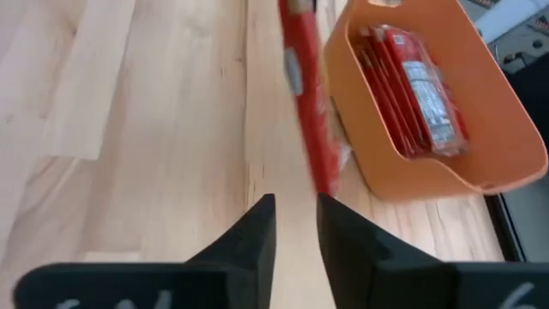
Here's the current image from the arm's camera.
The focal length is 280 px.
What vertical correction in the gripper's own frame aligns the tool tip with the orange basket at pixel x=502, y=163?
down: 7.1 cm

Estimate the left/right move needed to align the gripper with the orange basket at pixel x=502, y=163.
right: 27.1 cm

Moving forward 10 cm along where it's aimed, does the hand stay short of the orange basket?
yes

